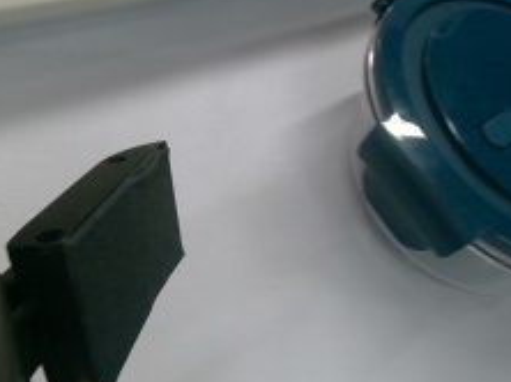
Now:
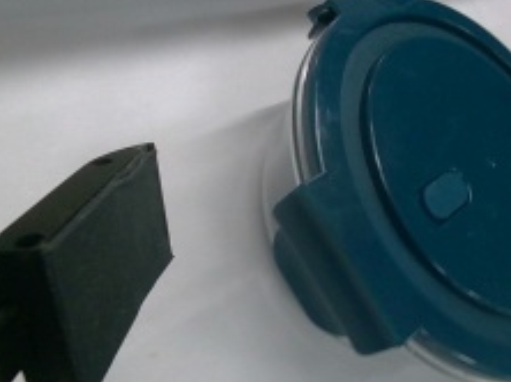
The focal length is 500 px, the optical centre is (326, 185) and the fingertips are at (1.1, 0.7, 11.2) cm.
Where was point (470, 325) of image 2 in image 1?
out of view
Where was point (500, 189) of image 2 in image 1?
out of view
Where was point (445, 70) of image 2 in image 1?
[494, 29]
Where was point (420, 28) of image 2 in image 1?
[469, 4]
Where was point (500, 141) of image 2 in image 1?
out of view
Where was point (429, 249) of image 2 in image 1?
[492, 170]
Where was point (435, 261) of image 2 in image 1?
[499, 179]
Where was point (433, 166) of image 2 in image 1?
[491, 107]
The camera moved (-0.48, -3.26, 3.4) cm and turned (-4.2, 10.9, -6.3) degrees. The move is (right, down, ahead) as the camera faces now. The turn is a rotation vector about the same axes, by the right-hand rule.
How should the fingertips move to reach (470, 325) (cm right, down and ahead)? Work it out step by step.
In image 1: out of view, so can't triangulate
Estimated depth ≈ 14.4 cm
Right of the camera = (x − centre x) × depth / focal length = (470 − 326) × 14.4 / 500 = 4.1 cm
Down from the camera = (y − centre y) × depth / focal length = (325 − 185) × 14.4 / 500 = 4.0 cm
Offset = (right, down, depth) − fingertips = (4.1, 4.0, 14.4) − (1.1, 0.7, 11.2) = (3.0, 3.3, 3.2) cm
Between the fingers? no
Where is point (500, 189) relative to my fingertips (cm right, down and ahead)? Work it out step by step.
In image 1: out of view, so can't triangulate
Estimated depth ≈ 17.6 cm
Right of the camera = (x − centre x) × depth / focal length = (500 − 326) × 17.6 / 500 = 6.1 cm
Down from the camera = (y − centre y) × depth / focal length = (189 − 185) × 17.6 / 500 = 0.1 cm
Offset = (right, down, depth) − fingertips = (6.1, 0.1, 17.6) − (1.1, 0.7, 11.2) = (5.0, -0.6, 6.4) cm
Between the fingers? no
